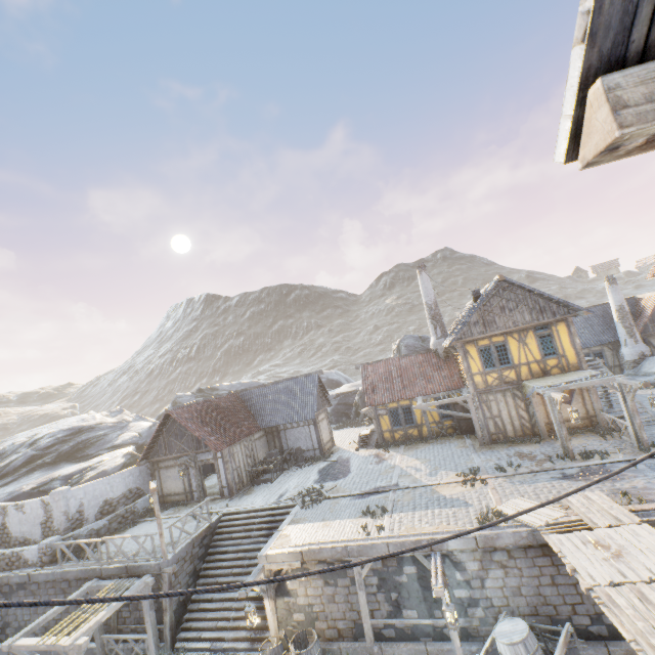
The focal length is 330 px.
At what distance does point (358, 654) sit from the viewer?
10.8 metres

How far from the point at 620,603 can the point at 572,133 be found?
384 inches

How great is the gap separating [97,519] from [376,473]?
51.8 ft

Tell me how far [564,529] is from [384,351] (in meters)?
70.2

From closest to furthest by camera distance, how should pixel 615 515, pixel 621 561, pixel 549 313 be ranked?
pixel 621 561, pixel 615 515, pixel 549 313

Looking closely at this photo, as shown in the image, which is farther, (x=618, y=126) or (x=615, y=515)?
(x=615, y=515)

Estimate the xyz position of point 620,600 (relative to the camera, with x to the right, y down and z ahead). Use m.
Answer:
(6.09, 5.66, 6.80)

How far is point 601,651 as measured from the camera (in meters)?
9.04

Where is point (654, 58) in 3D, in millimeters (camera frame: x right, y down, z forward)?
(1281, -1053, 1283)

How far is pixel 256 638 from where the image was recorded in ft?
40.6

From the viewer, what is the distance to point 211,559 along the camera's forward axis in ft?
51.1

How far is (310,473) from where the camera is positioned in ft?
68.0

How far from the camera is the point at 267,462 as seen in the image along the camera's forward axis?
75.0 ft

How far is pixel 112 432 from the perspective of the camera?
3212cm

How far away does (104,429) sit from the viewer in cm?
3238

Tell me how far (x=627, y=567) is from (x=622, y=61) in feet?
35.5

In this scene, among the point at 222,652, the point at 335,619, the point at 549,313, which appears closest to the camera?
the point at 335,619

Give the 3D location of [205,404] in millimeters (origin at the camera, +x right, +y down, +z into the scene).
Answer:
(-8607, 5438, 23047)

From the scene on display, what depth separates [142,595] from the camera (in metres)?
2.08

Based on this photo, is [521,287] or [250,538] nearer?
[250,538]

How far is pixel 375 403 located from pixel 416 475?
6772mm

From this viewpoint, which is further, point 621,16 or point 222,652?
point 222,652

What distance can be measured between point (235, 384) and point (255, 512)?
2789 cm
